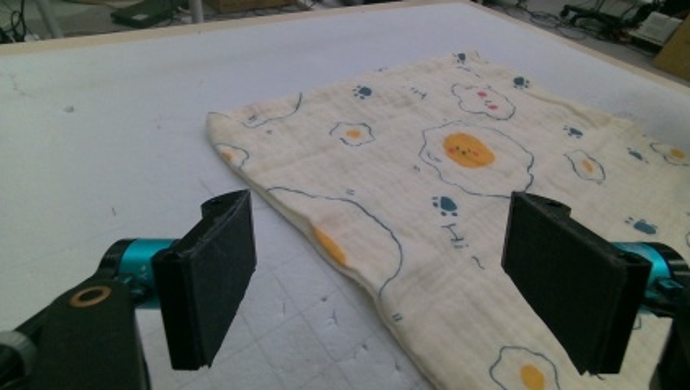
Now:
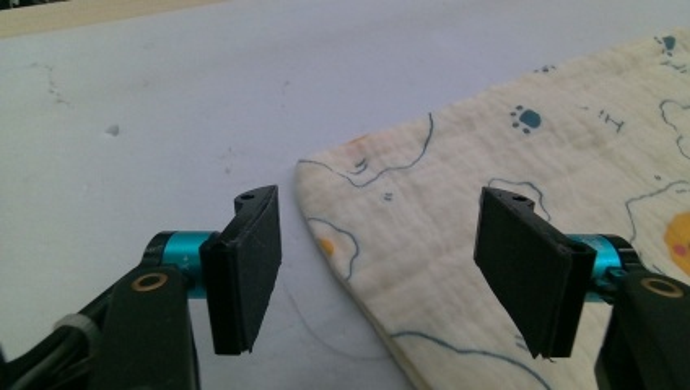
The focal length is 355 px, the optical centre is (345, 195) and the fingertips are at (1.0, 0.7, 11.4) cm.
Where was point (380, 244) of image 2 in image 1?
[263, 152]
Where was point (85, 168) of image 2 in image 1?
[48, 130]
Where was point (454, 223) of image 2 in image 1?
[312, 142]
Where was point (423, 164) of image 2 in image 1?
[294, 117]
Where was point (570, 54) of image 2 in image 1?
[398, 62]
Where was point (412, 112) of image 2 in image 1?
[288, 93]
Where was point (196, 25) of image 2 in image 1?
[130, 50]
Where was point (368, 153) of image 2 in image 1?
[257, 112]
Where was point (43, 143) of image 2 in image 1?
[11, 118]
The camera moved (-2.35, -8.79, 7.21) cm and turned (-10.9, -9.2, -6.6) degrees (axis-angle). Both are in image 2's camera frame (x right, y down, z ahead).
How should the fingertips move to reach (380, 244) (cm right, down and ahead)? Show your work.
In image 1: (263, 152)
Lens distortion: small
Corrected for the turn = (263, 152) rotated by (10.9, 9.2, 6.6) degrees = (329, 77)
Shift in y = 77 - 244 = -167 px
Pixels from centre = 77 - 195 = -118 px
Depth = (focal length * move down - pixels from centre * move ahead) / shift = (355 * (-8.79) - (-118) * 7.21) / (-167) = (-3120.45 - (-850.78)) / (-167) = -2269.67 / (-167) = 13.6 cm
Right of the camera = (x - centre x) * depth / focal length = (380 - 345) * 13.6 / 355 = 1.3 cm
Down from the camera = (y - centre y) * depth / focal length = (244 - 195) * 13.6 / 355 = 1.9 cm
Offset = (right, down, depth) - fingertips = (1.3, 1.9, 13.6) - (1.0, 0.7, 11.4) = (0.3, 1.2, 2.2) cm
If I closed now, would that point be between the fingertips? no
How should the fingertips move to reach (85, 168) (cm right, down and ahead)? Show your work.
In image 1: (48, 130)
Lens distortion: small
Corrected for the turn = (48, 130) rotated by (10.9, 9.2, 6.6) degrees = (132, 39)
Shift in y = 39 - 168 = -129 px
Pixels from centre = 39 - 195 = -156 px
Depth = (focal length * move down - pixels from centre * move ahead) / shift = (355 * (-8.79) - (-156) * 7.21) / (-129) = (-3120.45 - (-1124.76)) / (-129) = -1995.69 / (-129) = 15.5 cm
Right of the camera = (x - centre x) * depth / focal length = (85 - 345) * 15.5 / 355 = -11.4 cm
Down from the camera = (y - centre y) * depth / focal length = (168 - 195) * 15.5 / 355 = -1.2 cm
Offset = (right, down, depth) - fingertips = (-11.4, -1.2, 15.5) - (1.0, 0.7, 11.4) = (-12.4, -1.9, 4.1) cm
If I closed now, would that point be between the fingertips? no
